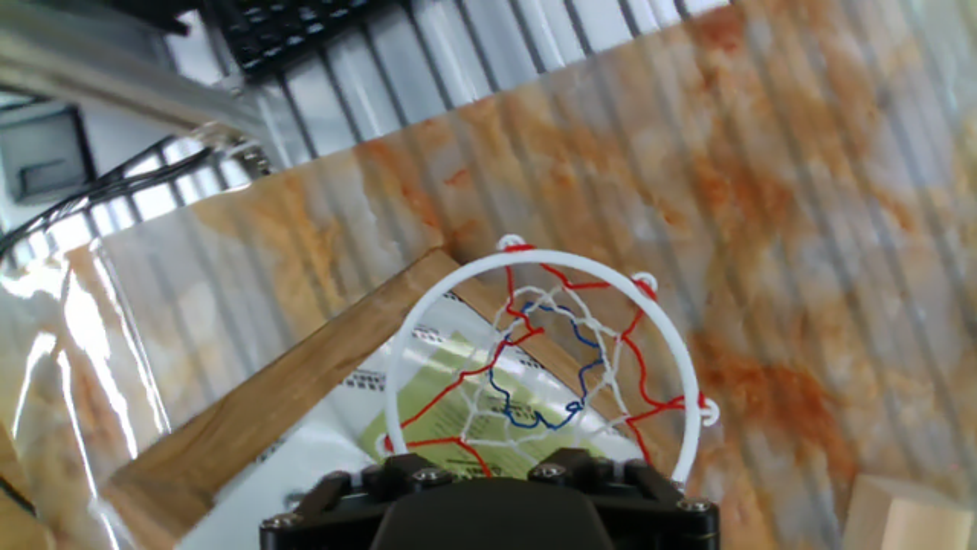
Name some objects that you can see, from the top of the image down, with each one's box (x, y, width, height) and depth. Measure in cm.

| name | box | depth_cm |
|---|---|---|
| metal pole | [0, 2, 272, 145] | 32.0 |
| wooden box | [102, 251, 477, 299] | 26.0 |
| clear plastic bag | [180, 296, 461, 254] | 35.1 |
| green paper packet | [359, 332, 244, 146] | 39.9 |
| light wooden block | [843, 475, 131, 75] | 50.7 |

